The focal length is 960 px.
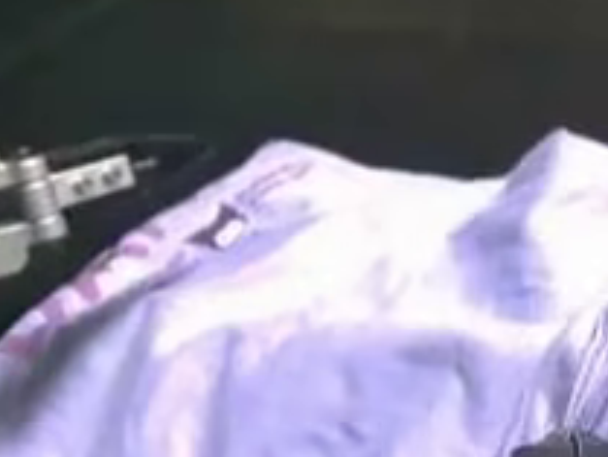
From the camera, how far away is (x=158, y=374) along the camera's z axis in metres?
0.32

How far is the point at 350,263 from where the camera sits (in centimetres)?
33.7

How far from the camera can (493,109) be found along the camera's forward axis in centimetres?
46.5

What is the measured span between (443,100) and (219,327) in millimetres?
215

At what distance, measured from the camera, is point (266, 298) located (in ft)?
1.08

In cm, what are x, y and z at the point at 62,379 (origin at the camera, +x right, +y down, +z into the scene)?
(-7.8, 5.1, 34.8)

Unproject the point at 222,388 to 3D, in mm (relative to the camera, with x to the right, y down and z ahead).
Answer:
(-23, 50, 310)

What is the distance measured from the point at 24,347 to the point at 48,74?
1.171ft

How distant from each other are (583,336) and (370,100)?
28.9cm

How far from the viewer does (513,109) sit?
0.46 m

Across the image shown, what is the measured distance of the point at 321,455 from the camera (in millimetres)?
281

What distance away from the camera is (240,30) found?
2.159ft

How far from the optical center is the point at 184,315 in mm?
333

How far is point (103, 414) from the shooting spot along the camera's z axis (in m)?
0.33

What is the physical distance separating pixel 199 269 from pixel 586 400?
0.531 ft

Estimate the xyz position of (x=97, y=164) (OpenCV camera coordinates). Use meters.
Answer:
(-0.059, -0.019, 0.308)

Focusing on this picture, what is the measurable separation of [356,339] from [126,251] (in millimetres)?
143
